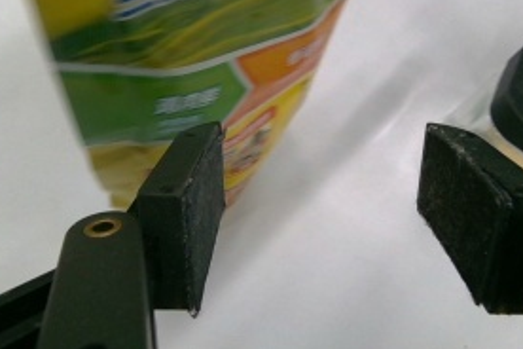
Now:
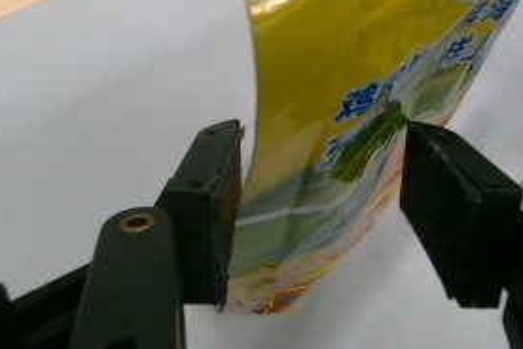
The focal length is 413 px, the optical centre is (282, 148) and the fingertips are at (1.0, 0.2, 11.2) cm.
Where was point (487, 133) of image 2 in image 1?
[415, 79]
